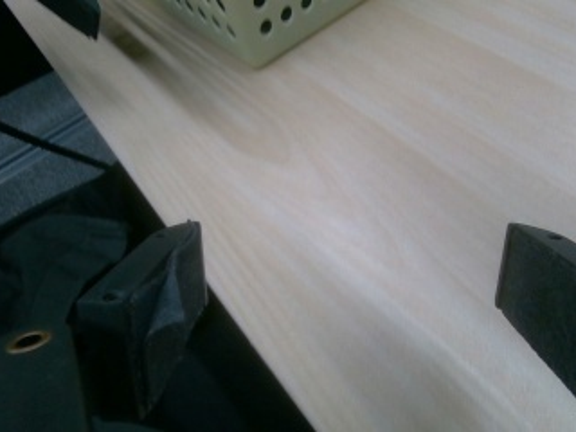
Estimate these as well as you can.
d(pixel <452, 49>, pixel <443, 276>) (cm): 14
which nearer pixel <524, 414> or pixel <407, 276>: pixel <524, 414>
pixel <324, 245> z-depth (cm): 16
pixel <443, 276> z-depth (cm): 15
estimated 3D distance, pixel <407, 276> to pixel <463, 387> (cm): 4
